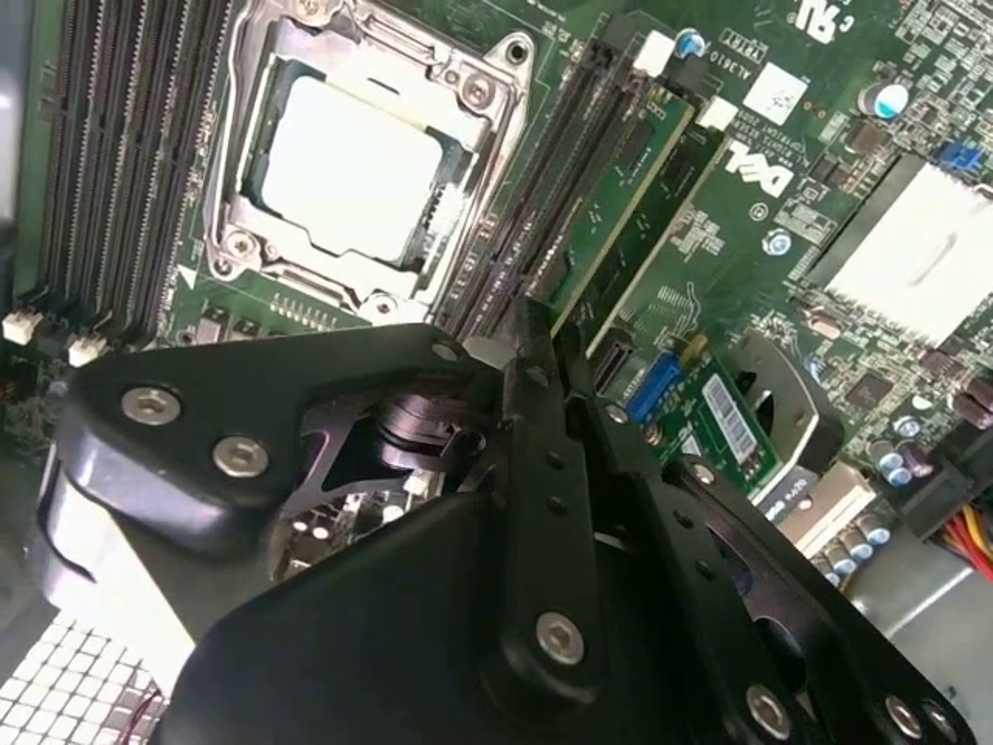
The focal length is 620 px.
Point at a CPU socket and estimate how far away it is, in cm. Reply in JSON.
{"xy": [370, 138], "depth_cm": 16.6}
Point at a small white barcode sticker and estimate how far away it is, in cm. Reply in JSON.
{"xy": [742, 443], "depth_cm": 15.0}
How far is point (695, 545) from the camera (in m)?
0.091
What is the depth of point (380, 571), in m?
0.072
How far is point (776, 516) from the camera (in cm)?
14.6
